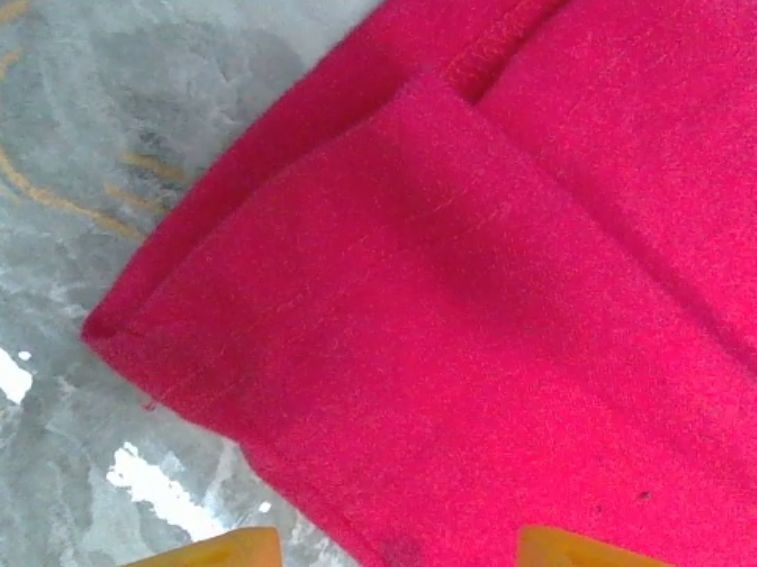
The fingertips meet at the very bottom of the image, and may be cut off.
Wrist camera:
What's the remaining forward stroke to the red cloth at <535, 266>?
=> Measured along the approach axis, the fingertips are short of the red cloth at <535, 266> by 0.05 m.
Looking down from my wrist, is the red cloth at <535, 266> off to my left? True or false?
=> false
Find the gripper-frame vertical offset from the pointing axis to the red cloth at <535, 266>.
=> For the arm to point straight at the red cloth at <535, 266>, its up/down shift in gripper coordinates is 0.03 m up.
